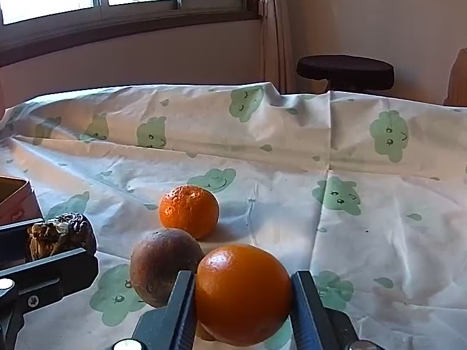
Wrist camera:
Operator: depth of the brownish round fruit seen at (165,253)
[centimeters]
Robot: Roughly 18.9 cm.
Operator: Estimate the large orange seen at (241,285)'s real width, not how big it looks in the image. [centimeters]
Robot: It's about 3.0 cm across.
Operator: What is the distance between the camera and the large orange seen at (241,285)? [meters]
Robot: It's about 0.104 m away.
